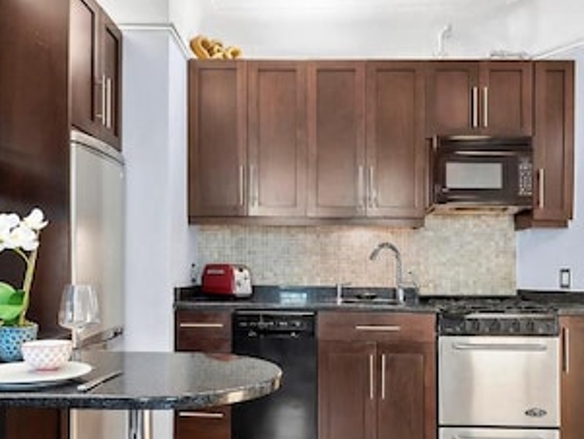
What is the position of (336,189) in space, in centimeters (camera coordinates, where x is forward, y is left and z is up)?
(386, -25, 16)

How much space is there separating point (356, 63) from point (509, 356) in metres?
1.79

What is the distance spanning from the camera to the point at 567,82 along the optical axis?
3.85 metres

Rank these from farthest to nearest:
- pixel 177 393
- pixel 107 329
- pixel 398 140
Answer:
1. pixel 398 140
2. pixel 107 329
3. pixel 177 393

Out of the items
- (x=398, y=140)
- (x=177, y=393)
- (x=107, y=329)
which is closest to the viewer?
(x=177, y=393)

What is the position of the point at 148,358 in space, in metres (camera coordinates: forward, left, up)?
(1.77, 0.37, -0.36)

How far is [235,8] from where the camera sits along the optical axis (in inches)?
169

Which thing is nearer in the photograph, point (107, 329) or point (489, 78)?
point (107, 329)

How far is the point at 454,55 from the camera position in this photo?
4300 mm

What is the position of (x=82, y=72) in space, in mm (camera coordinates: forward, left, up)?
(2911, 854, 594)

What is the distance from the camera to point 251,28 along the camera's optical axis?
4330 millimetres

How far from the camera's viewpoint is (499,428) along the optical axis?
11.0ft

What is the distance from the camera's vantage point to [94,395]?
1.28m

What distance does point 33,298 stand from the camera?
9.00 ft

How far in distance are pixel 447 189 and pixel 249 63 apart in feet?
4.26

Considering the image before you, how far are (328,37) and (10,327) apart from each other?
3.05 m

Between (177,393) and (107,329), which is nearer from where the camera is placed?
(177,393)

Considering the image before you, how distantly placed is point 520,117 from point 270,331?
6.03 feet

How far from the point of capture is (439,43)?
167 inches

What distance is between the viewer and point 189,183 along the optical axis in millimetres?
3871

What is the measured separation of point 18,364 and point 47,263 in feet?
3.85

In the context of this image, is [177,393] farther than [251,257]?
No

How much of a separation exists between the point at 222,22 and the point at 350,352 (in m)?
2.20
